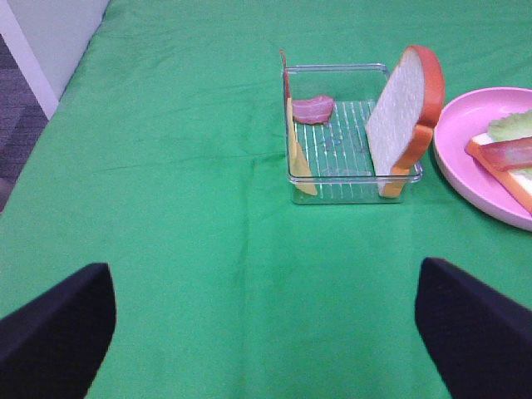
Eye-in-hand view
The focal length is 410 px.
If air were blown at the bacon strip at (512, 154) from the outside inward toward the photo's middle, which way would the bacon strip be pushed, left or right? left
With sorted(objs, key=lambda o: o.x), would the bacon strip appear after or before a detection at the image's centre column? after
